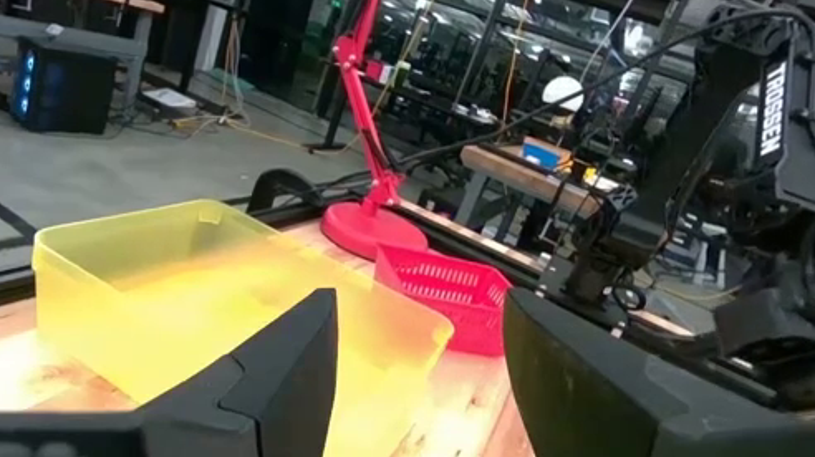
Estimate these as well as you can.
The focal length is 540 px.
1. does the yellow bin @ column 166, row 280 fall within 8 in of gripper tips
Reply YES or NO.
NO
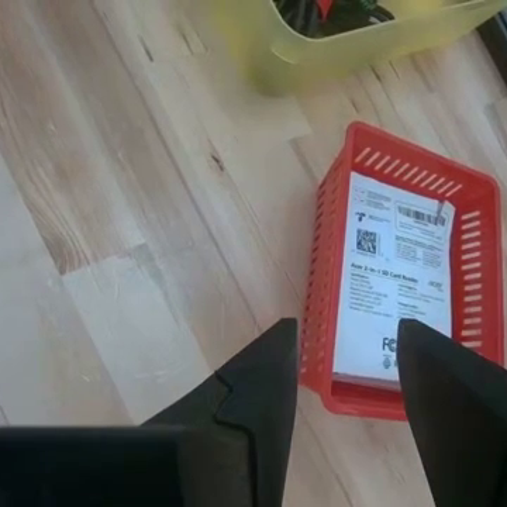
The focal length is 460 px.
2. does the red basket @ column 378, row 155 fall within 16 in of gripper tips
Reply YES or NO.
YES
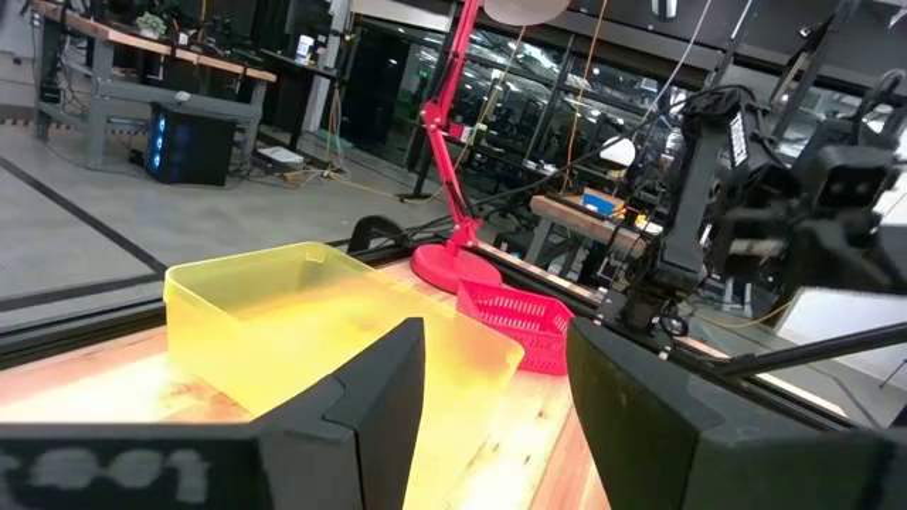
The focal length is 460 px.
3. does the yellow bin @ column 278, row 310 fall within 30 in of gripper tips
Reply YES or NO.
YES
